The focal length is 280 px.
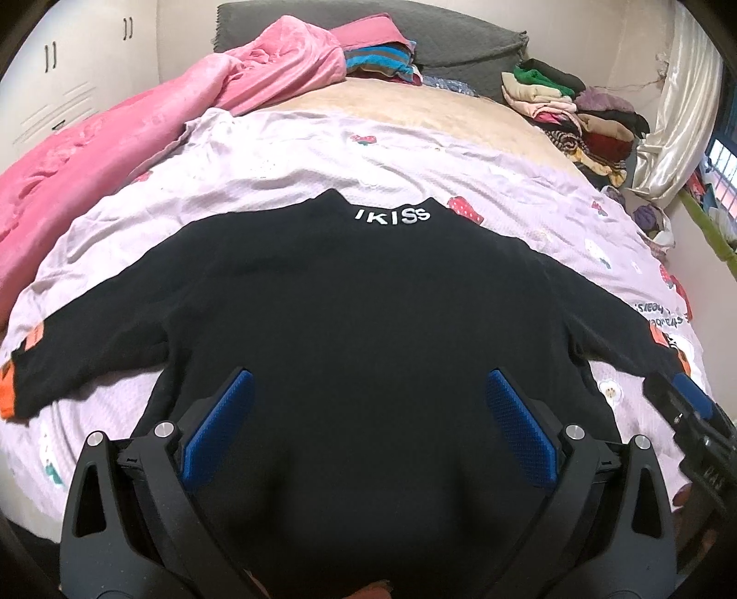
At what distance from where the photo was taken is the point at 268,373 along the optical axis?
189 mm

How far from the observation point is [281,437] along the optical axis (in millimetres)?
164

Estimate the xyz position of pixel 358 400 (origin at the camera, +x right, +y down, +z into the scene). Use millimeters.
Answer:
(-6, 75, 188)

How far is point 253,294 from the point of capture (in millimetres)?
221

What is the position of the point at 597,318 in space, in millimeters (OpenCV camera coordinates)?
(286, 31, 267)

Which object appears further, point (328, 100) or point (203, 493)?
point (328, 100)

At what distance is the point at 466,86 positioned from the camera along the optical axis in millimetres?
1370

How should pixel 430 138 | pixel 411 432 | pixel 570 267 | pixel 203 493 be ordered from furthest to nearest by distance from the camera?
pixel 430 138 > pixel 570 267 > pixel 411 432 > pixel 203 493

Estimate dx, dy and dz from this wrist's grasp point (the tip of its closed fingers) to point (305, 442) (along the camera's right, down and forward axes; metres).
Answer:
(-0.041, 0.063, 0.034)

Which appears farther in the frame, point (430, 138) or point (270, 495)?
point (430, 138)

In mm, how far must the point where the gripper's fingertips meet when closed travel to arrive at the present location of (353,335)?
85

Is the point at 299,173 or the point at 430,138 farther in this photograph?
the point at 430,138

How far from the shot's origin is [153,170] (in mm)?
396

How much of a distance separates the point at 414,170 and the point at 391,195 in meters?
0.099

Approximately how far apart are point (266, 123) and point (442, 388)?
0.626 metres

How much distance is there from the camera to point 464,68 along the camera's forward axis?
1345 mm

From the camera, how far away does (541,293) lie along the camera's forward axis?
274 millimetres

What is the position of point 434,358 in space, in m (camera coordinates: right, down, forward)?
(0.052, 0.050, 0.213)

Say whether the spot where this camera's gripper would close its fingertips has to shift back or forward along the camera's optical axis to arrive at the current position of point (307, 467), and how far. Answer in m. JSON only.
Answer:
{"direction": "forward", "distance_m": 0.022}

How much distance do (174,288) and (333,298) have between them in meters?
0.152

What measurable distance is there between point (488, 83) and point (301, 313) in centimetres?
203.3

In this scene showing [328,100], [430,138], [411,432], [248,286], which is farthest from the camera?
[328,100]

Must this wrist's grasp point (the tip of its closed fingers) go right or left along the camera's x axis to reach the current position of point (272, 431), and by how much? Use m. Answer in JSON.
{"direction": "left", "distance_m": 0.063}

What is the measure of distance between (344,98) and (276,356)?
95.9 cm

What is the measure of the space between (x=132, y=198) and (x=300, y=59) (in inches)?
34.10

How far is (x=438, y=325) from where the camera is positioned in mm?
232

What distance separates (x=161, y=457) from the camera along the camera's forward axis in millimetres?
52
